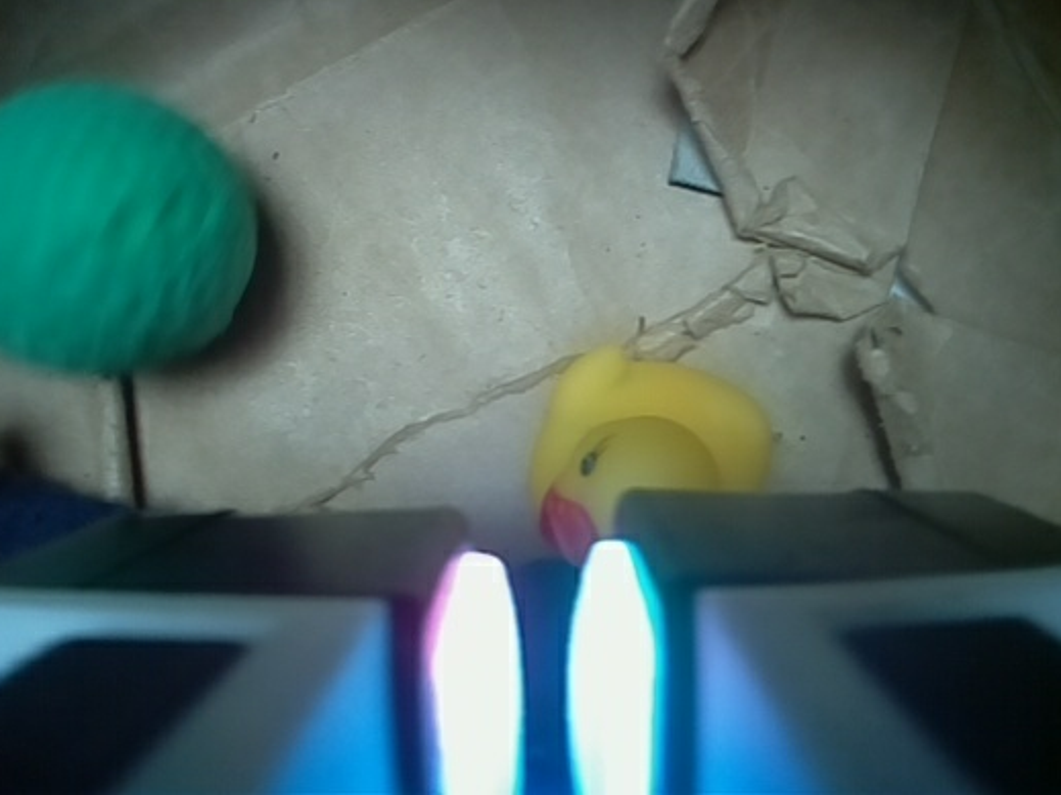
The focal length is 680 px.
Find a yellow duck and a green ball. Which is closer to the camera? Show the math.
Yellow duck: at (616, 397), depth ≈ 10.1 cm
Green ball: at (88, 223), depth ≈ 7.7 cm
Compare the depths: 7.7 < 10.1
Closer to the camera: green ball
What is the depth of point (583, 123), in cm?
10.9
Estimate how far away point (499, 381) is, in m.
0.106
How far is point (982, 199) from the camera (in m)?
0.102
